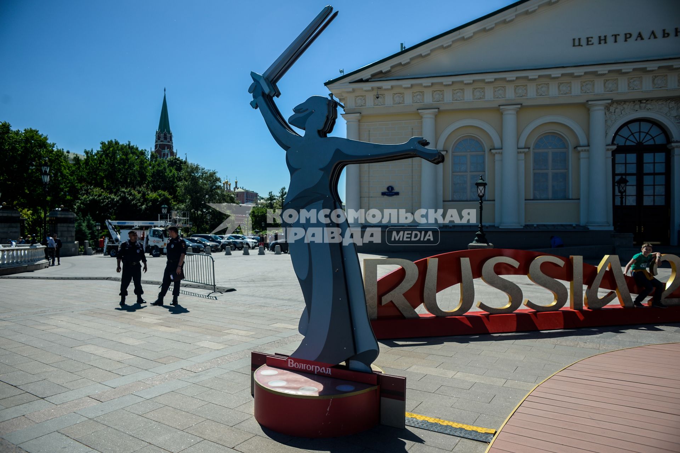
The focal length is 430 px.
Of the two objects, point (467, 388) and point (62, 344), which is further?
point (62, 344)

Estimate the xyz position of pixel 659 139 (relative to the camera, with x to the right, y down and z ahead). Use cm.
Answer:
(1682, -459, 2284)

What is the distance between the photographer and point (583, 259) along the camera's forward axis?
21562mm

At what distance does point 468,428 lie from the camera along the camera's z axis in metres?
4.14

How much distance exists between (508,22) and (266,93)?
23.1 metres

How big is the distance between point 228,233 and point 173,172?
41.9 feet

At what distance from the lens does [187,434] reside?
397cm

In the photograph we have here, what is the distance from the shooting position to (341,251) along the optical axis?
462 centimetres

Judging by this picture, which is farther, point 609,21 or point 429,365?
point 609,21

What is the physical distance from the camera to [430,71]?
969 inches

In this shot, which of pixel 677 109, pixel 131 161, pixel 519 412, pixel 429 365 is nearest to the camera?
pixel 519 412

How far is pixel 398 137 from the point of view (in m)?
24.5

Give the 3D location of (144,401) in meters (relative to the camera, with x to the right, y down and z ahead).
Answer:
(-2.13, 1.91, 4.74)

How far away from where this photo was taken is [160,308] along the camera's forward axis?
10.6m

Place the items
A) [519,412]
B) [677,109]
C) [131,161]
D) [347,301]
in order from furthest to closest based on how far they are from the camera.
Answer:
[131,161] → [677,109] → [347,301] → [519,412]

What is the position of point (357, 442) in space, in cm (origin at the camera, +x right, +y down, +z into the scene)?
(16, 192, 388)

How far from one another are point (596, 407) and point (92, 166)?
6726 centimetres

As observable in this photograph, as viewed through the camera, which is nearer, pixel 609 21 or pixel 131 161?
pixel 609 21

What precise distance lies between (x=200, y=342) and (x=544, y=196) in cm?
2163

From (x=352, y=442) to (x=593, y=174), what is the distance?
23.3 meters

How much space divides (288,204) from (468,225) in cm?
2024

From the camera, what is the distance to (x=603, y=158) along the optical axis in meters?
22.6

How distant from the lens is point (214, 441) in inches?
151
